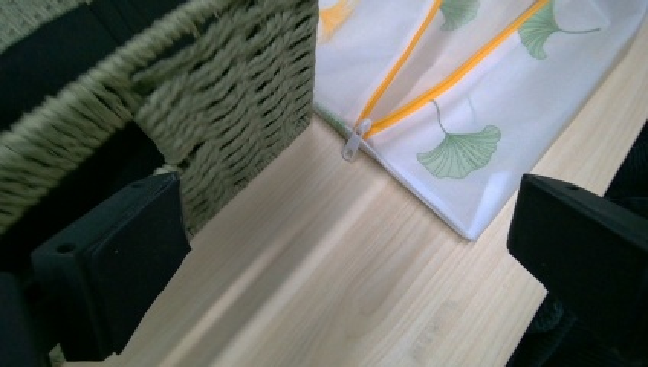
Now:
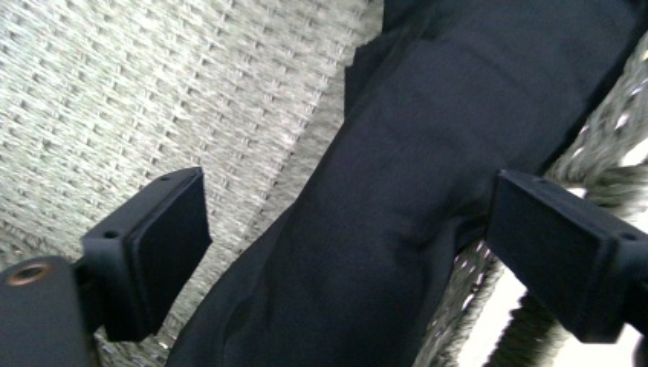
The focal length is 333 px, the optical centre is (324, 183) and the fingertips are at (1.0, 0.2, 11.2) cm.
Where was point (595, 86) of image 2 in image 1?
[205, 81]
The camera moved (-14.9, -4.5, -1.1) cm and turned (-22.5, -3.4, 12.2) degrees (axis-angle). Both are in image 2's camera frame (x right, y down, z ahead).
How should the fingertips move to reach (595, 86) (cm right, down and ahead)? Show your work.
Match in image 1: (205, 81)
Lens distortion: small
With the camera's turn undone = (205, 81) rotated by (22.5, 3.4, -12.2) degrees = (166, -51)
Disparity in x = 166 - 595 = -429 px
Pixels from centre = 166 - 324 = -158 px
Depth = (focal length · move right - pixels from centre · move ahead) / disparity = (333 · (-14.9) - (-158) · (-1.1)) / (-429) = (-4961.7 - 173.8) / (-429) = -5135.5 / (-429) = 12.0 cm
Right of the camera ≈ 9.9 cm
Down from the camera ≈ -3.6 cm
Offset = (right, down, depth) - fingertips = (9.9, -3.6, 12.0) - (1.0, 0.2, 11.2) = (8.9, -3.8, 0.8) cm
Between the fingers? no
